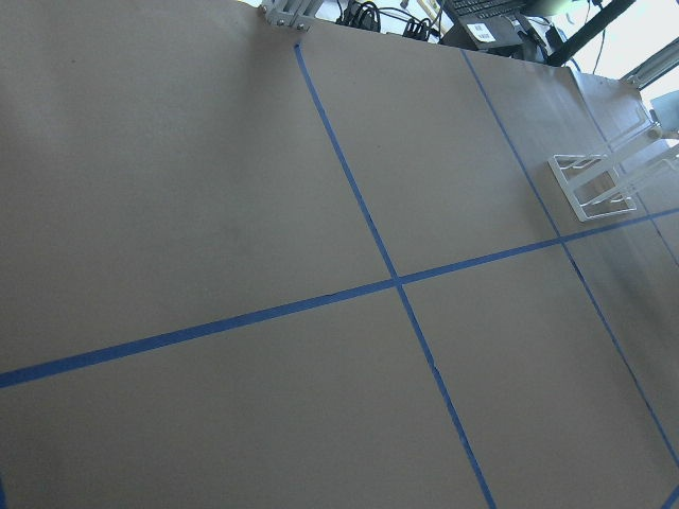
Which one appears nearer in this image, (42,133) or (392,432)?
(42,133)

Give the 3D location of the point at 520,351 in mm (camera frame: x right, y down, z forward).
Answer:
(234, 122, 640)

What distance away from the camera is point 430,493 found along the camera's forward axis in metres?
0.476

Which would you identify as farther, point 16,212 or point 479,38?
point 479,38

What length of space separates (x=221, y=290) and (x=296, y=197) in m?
0.148

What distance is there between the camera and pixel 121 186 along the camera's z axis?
439mm

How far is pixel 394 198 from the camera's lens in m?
0.633

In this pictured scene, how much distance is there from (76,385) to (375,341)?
0.279m

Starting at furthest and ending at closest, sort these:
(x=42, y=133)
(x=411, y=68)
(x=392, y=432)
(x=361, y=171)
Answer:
(x=411, y=68) > (x=361, y=171) > (x=392, y=432) > (x=42, y=133)

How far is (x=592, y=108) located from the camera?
3.799ft

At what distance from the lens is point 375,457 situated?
18.11 inches

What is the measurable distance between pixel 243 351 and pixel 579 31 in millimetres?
1238

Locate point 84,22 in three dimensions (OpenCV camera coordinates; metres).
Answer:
(-0.255, -0.234, 0.490)

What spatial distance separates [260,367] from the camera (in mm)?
437

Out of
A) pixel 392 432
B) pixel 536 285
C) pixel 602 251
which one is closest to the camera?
pixel 392 432

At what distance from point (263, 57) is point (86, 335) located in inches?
15.83

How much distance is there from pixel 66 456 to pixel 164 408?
0.235ft

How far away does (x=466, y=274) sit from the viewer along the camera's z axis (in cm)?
64.7

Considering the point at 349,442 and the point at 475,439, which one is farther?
the point at 475,439

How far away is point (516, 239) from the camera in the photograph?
2.451 ft

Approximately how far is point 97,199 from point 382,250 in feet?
1.003

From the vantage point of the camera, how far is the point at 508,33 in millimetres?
1170

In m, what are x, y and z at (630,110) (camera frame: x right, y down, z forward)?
(0.774, -0.391, 1.311)
